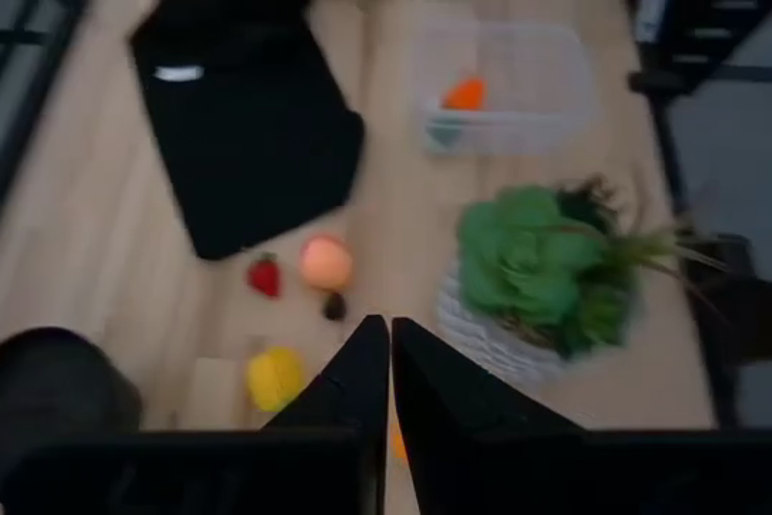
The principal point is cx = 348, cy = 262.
> Determine where the orange ball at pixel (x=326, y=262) lies with respect to the gripper's fingertips, reporting x, y, z in centimetres with camera axes x right, y down, z forward.
[-2.9, -1.8, 31.7]
